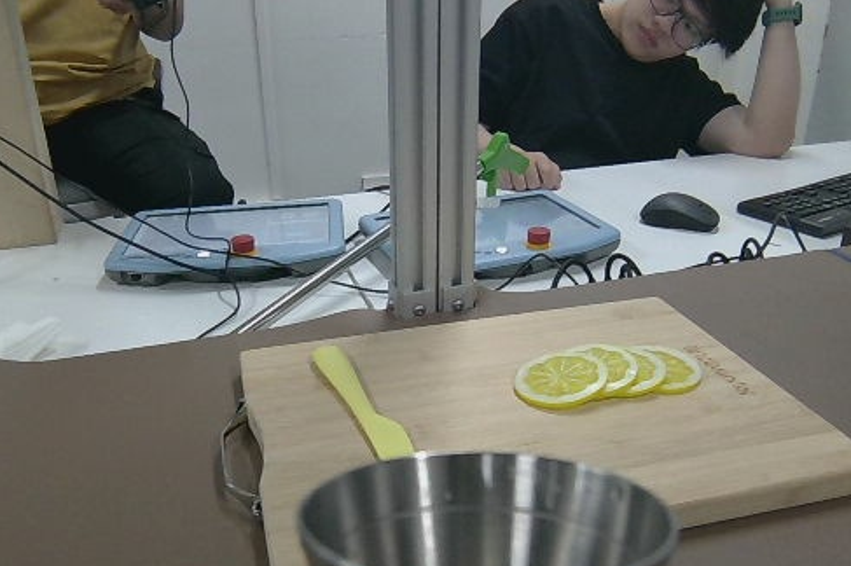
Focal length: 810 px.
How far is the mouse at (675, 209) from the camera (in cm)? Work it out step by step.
Actual size: about 10.1 cm
Endpoints: (644, 206), (719, 215)
Size in pixels = sqrt((719 - 644)^2 + (215 - 206)^2) = 76 px
Depth = focal length * actual size / size in pixels = 810 * 10.1 / 76 = 107.6 cm
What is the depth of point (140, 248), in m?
0.97
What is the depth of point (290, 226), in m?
1.09
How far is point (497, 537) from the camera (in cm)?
15.3
